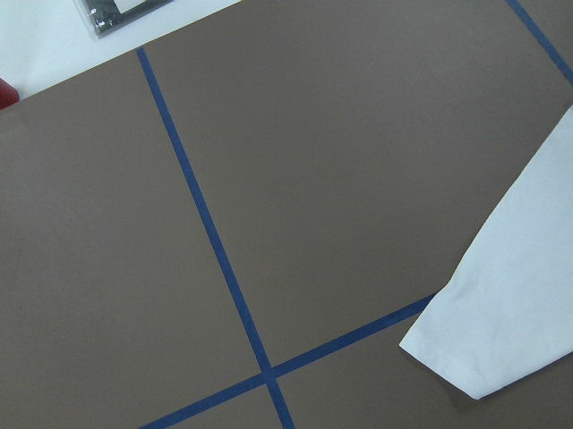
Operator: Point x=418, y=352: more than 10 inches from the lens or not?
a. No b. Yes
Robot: b
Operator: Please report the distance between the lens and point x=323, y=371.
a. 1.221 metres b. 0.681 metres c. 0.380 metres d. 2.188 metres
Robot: c
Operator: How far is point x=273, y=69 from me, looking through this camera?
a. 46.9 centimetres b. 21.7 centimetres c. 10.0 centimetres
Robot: a
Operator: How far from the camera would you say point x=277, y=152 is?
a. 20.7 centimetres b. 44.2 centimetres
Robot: b
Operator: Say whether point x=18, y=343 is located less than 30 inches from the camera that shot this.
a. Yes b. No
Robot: a
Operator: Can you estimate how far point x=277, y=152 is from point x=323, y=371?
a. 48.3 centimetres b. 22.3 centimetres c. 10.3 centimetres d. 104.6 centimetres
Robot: b
